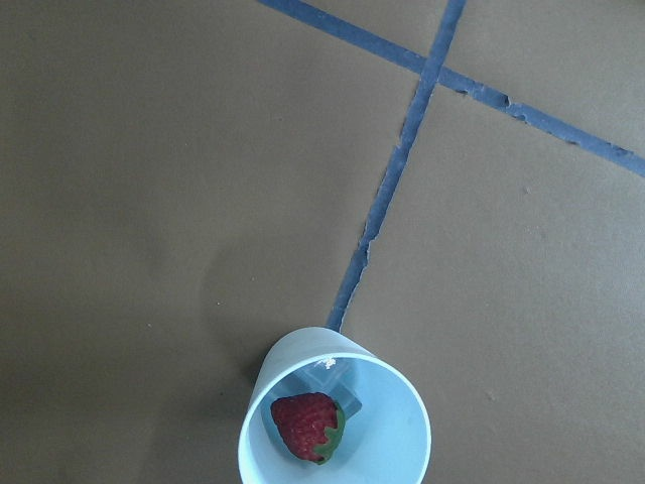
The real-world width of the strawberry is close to 3.3 centimetres.
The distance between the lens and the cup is 21.9 centimetres.
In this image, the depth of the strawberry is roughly 23.5 centimetres.
